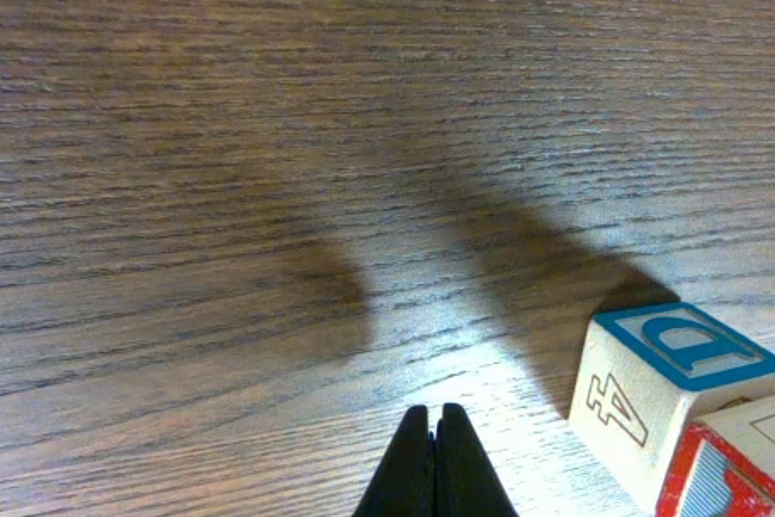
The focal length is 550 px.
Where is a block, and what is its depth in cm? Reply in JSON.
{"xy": [670, 366], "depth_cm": 10.8}
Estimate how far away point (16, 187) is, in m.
0.074
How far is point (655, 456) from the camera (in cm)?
10.7
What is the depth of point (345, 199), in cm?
9.3
